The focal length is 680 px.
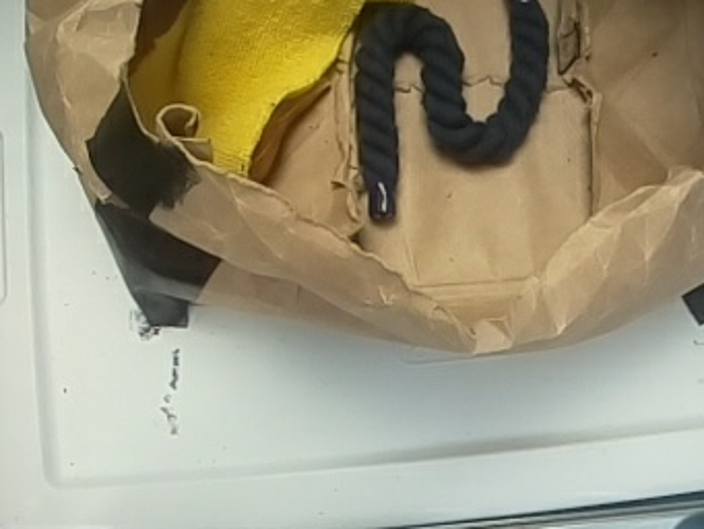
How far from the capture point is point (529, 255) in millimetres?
295

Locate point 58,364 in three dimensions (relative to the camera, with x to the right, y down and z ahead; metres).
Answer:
(-0.128, 0.043, 0.296)

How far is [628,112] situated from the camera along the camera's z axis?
304 millimetres

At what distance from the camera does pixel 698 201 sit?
0.580ft

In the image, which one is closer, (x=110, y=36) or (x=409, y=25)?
(x=110, y=36)

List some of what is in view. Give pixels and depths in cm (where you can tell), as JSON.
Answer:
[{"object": "paper bin", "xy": [372, 255]}, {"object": "white plastic lid", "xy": [453, 410], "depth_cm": 28.6}, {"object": "blue rope", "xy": [453, 79]}]

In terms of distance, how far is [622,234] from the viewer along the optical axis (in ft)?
0.592

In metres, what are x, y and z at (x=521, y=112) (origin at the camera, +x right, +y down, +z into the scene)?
(0.073, -0.066, 0.300)

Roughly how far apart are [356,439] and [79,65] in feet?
0.580

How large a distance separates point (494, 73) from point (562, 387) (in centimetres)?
14.3

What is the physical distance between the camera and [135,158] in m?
0.179

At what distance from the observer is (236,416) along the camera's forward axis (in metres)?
0.289

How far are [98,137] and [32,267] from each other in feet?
0.487

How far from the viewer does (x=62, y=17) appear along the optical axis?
0.196 meters

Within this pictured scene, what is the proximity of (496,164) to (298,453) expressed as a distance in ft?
0.500

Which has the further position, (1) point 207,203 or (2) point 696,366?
(2) point 696,366

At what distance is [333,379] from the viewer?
0.952 feet
